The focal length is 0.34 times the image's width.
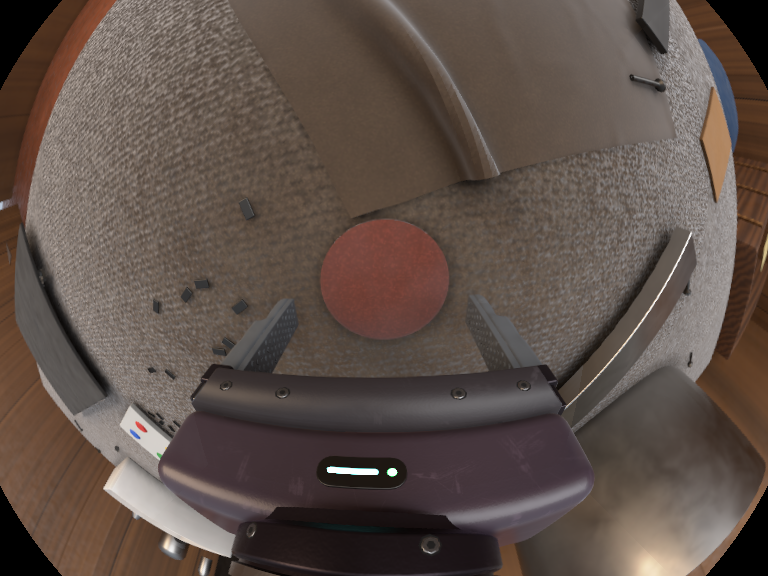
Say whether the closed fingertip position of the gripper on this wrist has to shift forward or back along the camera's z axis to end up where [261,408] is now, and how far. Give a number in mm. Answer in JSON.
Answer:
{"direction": "back", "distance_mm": 102}

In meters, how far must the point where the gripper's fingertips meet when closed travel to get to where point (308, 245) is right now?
0.066

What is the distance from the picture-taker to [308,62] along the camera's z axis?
0.119 meters

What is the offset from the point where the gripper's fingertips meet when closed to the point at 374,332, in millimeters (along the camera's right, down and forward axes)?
(-5, 19, 29)

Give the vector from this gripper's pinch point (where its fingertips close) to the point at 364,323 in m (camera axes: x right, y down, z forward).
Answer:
(-0.012, 0.011, 0.025)

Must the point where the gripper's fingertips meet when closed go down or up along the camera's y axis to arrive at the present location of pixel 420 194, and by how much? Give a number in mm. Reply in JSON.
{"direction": "up", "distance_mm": 74}

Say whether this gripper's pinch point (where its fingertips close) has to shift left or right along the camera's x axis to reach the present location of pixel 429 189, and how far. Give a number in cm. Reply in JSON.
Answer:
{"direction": "right", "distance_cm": 3.1}

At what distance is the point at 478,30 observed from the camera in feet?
0.358

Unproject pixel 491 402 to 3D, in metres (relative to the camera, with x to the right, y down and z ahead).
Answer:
(0.029, 0.031, 0.062)

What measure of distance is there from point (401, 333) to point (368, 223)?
85 millimetres

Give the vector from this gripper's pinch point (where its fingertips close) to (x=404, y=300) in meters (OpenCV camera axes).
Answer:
(0.017, -0.006, 0.019)

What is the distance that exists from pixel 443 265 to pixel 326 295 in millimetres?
83

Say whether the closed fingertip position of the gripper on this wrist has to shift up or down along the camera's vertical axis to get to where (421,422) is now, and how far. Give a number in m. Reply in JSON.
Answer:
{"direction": "down", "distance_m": 0.019}

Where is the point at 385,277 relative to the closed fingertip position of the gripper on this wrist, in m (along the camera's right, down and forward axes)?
(0.003, -0.022, 0.012)

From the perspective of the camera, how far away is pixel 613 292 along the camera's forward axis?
0.195m

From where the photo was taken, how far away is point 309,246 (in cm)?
17.1

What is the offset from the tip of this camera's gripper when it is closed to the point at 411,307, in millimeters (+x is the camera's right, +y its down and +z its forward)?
(22, -1, 21)

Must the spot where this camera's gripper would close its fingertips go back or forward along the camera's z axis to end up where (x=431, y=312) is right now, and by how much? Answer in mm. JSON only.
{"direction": "forward", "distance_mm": 24}

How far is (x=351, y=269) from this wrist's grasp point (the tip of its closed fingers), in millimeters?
34

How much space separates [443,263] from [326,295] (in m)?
0.084
